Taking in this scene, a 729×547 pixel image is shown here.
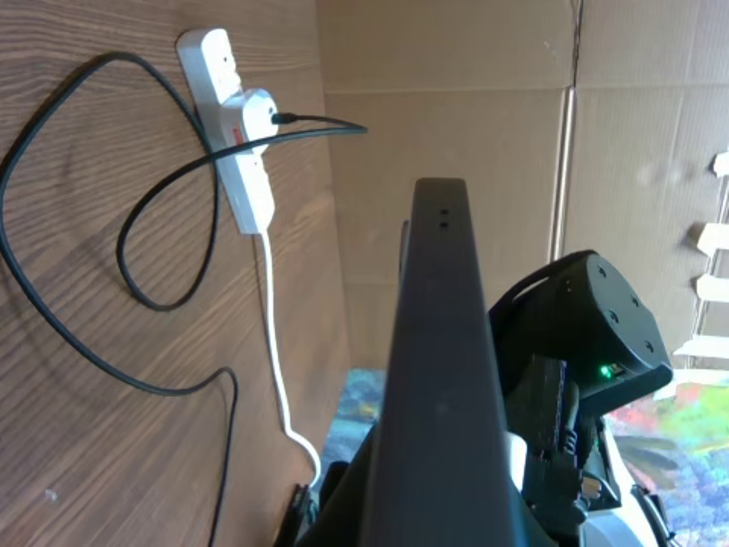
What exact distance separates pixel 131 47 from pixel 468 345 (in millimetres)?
399

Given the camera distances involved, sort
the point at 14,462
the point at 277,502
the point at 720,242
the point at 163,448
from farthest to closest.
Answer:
the point at 720,242, the point at 277,502, the point at 163,448, the point at 14,462

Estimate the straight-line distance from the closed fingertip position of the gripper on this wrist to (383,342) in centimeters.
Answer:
102.2

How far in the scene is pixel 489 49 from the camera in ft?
2.819

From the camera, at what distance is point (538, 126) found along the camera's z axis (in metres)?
0.902

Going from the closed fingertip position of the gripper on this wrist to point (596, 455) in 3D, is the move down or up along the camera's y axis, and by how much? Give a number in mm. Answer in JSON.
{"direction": "down", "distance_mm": 66}

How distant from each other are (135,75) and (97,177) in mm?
94

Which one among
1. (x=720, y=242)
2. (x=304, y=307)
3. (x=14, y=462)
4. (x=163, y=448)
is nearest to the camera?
(x=14, y=462)

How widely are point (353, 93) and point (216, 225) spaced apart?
0.512 meters

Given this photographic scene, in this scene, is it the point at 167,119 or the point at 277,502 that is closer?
the point at 167,119

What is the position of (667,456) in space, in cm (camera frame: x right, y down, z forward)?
(75.4, 45.7, 115.5)

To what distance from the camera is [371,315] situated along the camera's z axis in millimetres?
1087

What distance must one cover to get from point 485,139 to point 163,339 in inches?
27.86

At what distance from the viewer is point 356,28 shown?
87.0cm

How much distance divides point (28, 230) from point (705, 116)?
103.0 cm

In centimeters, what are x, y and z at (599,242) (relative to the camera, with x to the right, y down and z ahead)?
(48.4, -6.4, 97.7)

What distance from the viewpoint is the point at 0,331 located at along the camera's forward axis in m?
0.278

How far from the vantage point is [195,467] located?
1.536ft

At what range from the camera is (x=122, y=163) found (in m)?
0.373

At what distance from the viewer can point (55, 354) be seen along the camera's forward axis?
313mm

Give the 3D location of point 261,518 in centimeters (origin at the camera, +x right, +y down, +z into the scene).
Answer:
(-12.4, 30.1, 61.6)

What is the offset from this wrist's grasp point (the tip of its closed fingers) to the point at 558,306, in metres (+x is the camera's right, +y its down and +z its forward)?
(0.076, -0.020, 0.113)

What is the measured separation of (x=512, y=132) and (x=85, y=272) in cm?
78.2

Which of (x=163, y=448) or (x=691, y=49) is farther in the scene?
(x=691, y=49)

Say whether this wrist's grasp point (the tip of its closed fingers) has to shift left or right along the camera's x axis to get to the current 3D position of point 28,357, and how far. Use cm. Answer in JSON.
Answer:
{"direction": "left", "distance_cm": 19.7}

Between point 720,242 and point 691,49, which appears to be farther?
point 720,242

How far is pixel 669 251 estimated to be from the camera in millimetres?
967
